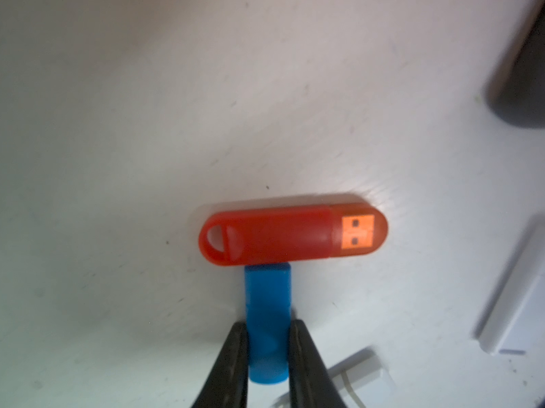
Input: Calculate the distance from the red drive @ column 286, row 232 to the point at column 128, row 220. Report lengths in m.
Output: 0.053 m.
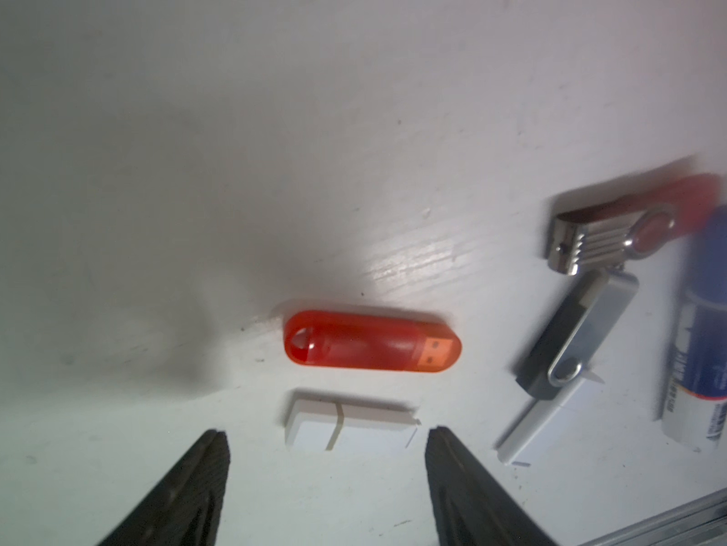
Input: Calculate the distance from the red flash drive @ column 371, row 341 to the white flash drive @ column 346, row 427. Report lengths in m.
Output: 0.041 m.
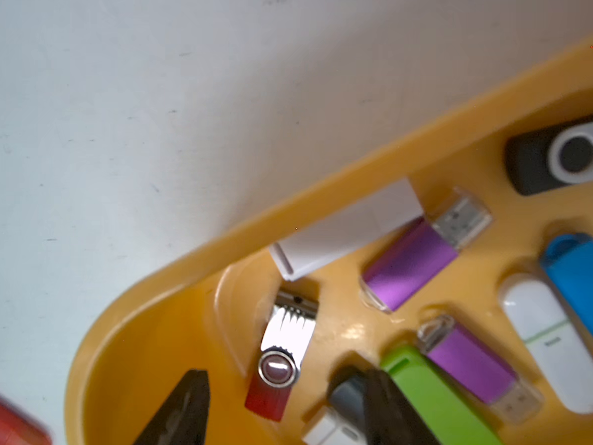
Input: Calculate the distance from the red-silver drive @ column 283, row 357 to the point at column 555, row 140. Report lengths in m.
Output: 0.117 m.
